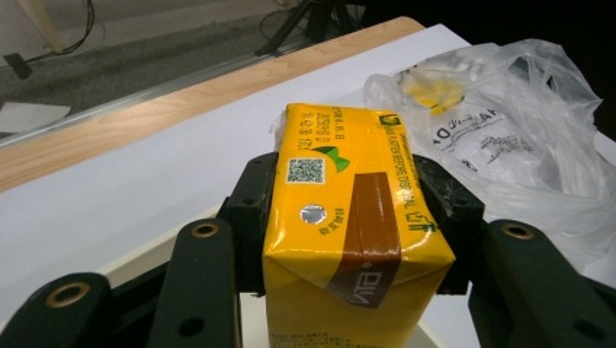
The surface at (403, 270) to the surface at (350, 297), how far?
15 mm.

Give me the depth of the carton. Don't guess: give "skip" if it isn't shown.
74 mm.

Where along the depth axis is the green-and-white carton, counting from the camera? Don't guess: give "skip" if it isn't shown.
skip

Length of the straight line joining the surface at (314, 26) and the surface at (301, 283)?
1798 mm.

